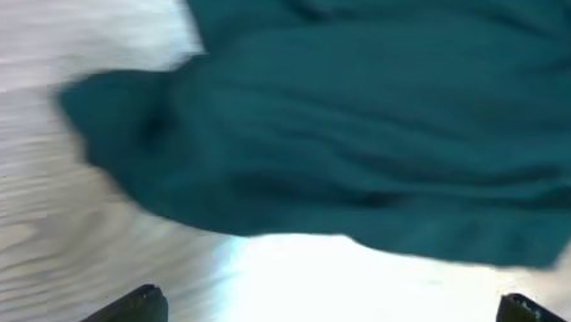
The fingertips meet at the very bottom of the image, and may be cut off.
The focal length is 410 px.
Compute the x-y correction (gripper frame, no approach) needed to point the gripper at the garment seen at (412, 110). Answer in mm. right: 67, then down: 42
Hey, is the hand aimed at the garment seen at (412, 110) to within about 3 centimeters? nope
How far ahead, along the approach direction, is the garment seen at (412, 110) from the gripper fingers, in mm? 261
